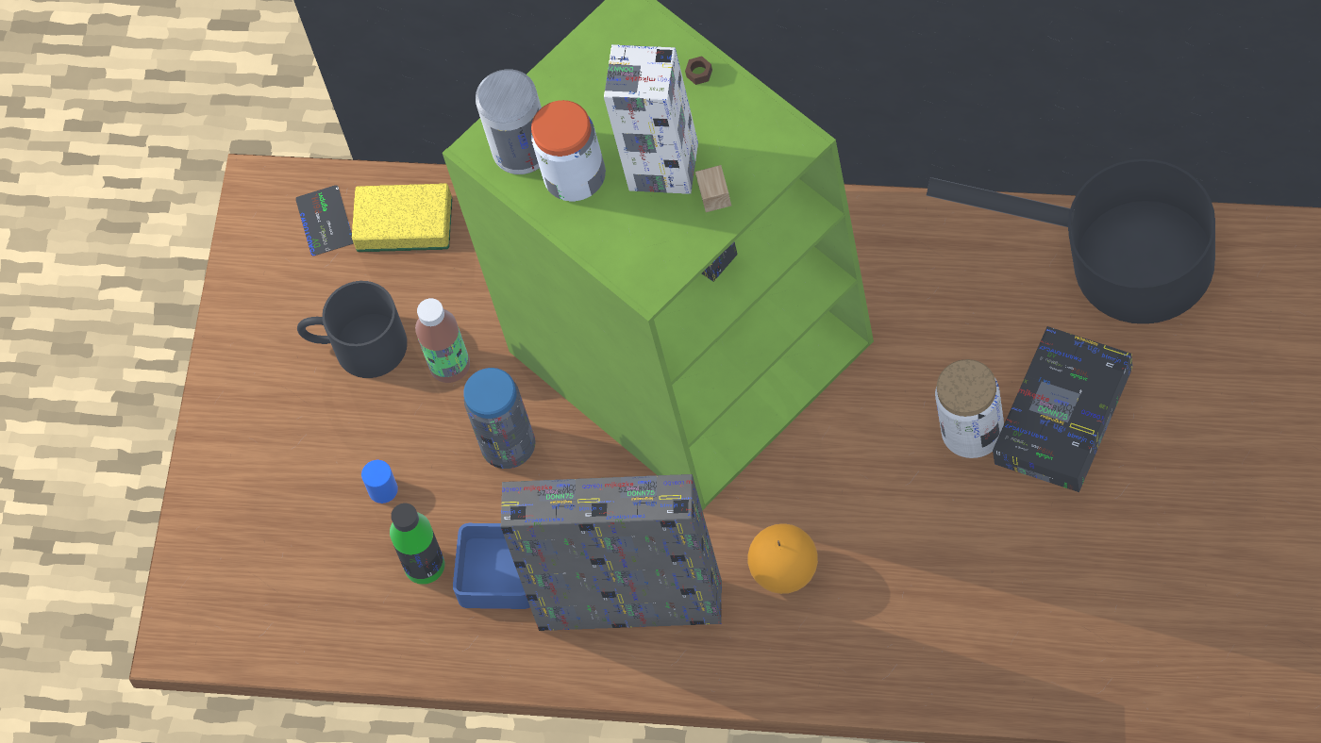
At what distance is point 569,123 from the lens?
16.638ft

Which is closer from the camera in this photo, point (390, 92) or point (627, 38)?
point (627, 38)

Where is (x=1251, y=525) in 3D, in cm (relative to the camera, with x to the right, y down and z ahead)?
(67.2, 17.5, 540.9)

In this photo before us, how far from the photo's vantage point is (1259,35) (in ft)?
19.35

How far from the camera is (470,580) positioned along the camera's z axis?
5498 mm

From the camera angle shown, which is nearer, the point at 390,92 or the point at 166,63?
the point at 390,92

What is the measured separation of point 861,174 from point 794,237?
107.6cm

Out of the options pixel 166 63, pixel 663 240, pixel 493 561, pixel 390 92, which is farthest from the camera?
pixel 166 63

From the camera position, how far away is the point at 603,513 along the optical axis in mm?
5201

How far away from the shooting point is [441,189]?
5.71 metres

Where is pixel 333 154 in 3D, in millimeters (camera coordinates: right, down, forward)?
(-459, -305, 6678)

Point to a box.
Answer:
(651, 119)

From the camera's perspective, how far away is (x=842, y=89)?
20.170 feet

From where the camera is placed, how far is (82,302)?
6.62 meters

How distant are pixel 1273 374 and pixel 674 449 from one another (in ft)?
2.31

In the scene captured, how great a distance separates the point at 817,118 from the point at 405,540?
1086mm

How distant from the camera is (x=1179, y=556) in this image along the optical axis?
212.69 inches

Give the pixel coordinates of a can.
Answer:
(510, 119)

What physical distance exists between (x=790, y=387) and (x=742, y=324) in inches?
6.39
